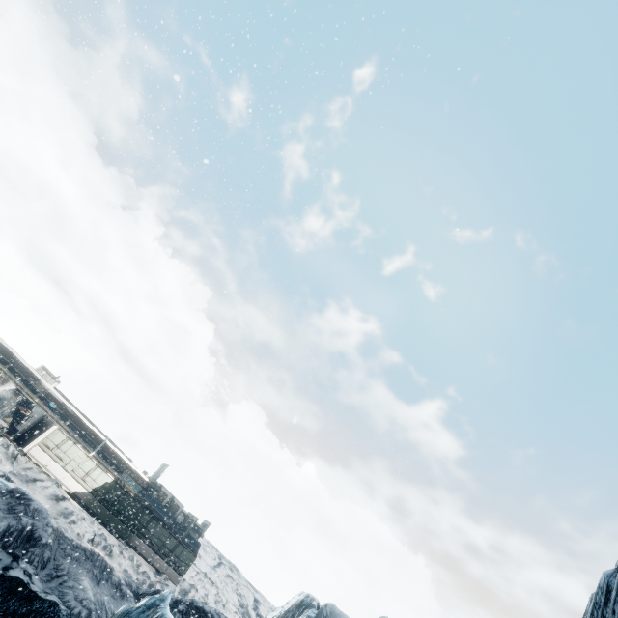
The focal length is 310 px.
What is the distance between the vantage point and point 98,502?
27594 mm

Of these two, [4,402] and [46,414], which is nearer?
[46,414]

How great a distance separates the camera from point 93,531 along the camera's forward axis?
23422 mm

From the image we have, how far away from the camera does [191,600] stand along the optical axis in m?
20.2

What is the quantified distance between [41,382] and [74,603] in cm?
2488

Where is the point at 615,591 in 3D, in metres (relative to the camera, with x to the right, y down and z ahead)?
(14.88, 13.71, 15.00)

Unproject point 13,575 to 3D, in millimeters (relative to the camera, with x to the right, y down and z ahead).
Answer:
(-11247, 10109, 11742)

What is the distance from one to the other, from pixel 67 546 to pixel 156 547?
17844mm

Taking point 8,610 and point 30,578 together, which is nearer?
point 8,610

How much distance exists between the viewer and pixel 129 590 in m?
18.0

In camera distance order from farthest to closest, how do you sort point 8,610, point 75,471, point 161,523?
point 161,523
point 75,471
point 8,610

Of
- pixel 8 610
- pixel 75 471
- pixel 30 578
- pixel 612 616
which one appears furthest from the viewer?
pixel 75 471

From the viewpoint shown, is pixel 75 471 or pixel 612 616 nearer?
pixel 612 616

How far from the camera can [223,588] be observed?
136 feet

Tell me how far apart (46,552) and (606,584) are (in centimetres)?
2739

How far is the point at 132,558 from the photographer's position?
25125 mm

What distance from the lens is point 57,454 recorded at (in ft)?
89.1

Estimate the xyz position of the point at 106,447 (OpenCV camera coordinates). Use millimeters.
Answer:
(-20418, 13986, 31188)

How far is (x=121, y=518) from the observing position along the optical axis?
92.3ft

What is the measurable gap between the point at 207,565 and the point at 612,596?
46.6 meters

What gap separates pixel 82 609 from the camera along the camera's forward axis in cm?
1237

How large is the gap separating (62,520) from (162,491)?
11094 mm

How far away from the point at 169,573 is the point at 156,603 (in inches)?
1140
